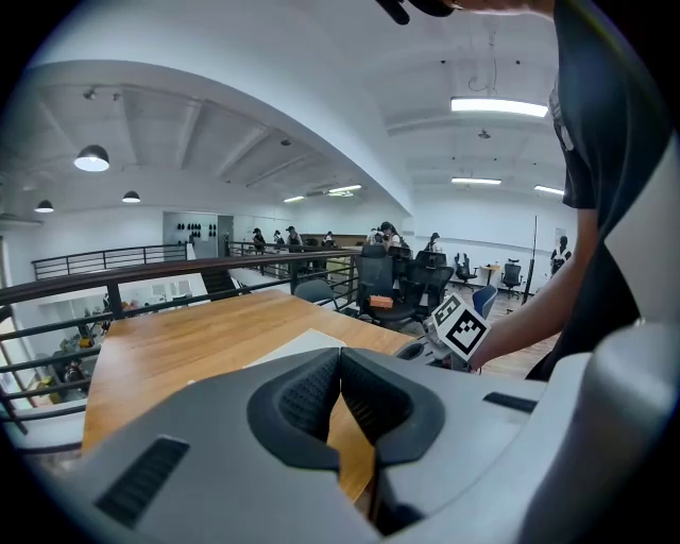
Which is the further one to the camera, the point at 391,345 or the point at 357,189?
the point at 357,189

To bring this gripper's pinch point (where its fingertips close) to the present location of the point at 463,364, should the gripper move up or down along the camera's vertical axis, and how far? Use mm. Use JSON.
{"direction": "down", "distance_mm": 93}

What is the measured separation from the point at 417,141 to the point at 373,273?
3.514m

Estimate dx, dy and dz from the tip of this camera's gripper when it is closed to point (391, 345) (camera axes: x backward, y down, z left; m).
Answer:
(-0.475, 0.243, -0.194)

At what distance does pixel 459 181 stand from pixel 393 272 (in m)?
3.454

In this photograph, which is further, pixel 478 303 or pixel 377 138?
pixel 377 138

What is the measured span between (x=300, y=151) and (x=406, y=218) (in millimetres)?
4158

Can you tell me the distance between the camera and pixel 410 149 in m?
3.288

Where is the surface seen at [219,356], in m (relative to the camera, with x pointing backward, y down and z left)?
(-0.417, 0.282, 0.398)

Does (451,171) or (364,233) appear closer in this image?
(451,171)

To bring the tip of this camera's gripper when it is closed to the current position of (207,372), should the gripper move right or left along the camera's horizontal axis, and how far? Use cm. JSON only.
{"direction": "left", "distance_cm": 39.6}

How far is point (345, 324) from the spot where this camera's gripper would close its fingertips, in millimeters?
652

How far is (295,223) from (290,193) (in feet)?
4.155

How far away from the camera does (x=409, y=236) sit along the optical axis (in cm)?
551.0

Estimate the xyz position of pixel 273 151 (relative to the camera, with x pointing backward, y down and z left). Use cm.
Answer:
(-388.6, -353.3, 196.8)

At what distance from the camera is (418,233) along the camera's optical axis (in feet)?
17.672

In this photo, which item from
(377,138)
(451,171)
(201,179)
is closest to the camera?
(377,138)

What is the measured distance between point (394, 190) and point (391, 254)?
1.958 m

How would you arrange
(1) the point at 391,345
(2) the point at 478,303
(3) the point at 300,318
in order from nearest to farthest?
1. (1) the point at 391,345
2. (3) the point at 300,318
3. (2) the point at 478,303

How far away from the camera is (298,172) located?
517.7 cm

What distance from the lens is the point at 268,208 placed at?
19.366 ft

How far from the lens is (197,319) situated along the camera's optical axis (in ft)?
1.917

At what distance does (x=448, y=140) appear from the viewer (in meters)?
2.629

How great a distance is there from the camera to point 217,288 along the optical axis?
13.157ft

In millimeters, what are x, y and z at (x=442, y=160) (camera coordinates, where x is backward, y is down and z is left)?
(-3489, -3058, -2828)

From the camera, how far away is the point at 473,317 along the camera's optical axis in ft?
0.631

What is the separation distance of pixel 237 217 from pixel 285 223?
2102 millimetres
